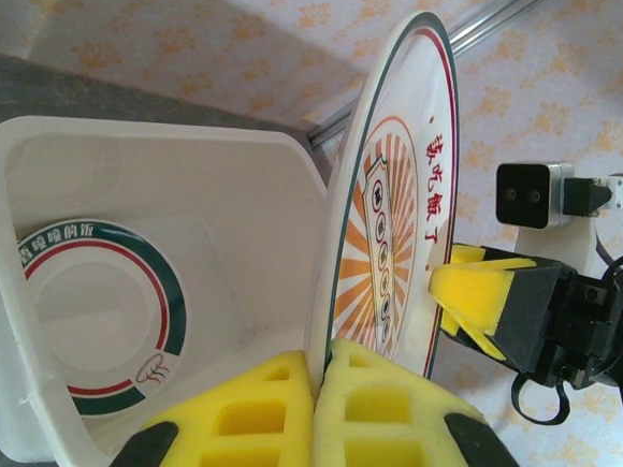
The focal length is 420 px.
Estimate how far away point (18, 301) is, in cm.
21.5
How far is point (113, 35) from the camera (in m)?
0.489
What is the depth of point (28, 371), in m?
0.207
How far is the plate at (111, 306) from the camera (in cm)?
39.4
